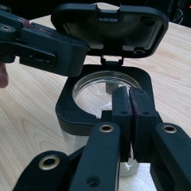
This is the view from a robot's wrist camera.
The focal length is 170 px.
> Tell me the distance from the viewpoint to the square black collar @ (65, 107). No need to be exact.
0.11 m
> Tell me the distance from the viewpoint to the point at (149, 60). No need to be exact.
0.32 m
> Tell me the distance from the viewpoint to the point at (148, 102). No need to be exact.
0.08 m
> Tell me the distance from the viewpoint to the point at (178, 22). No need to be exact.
1.60 m
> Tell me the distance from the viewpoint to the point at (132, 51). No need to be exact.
0.14 m
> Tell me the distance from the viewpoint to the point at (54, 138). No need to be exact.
0.21 m
